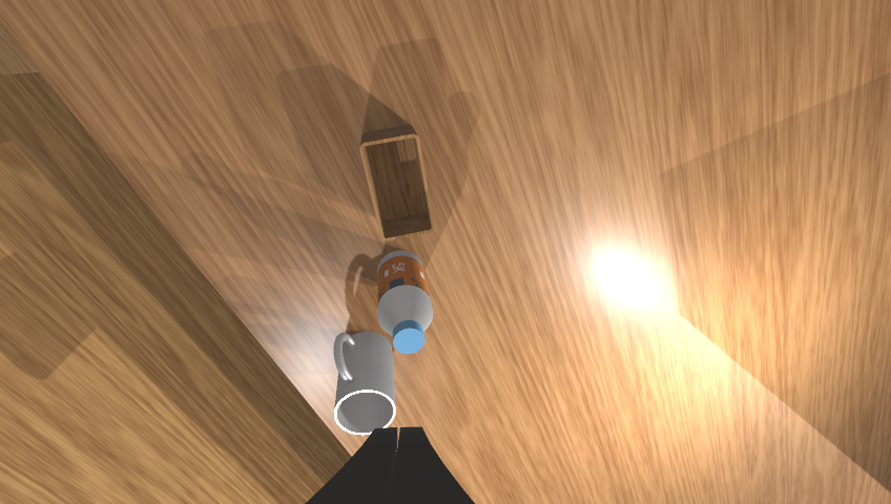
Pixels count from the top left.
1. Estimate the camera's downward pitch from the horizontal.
63 deg
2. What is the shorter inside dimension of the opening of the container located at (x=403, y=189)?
5.1 cm
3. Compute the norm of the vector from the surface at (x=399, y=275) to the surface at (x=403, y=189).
9.8 cm
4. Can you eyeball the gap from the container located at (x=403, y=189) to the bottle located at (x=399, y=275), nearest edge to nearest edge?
4.0 cm
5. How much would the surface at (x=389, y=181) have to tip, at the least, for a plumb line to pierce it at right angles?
0 deg
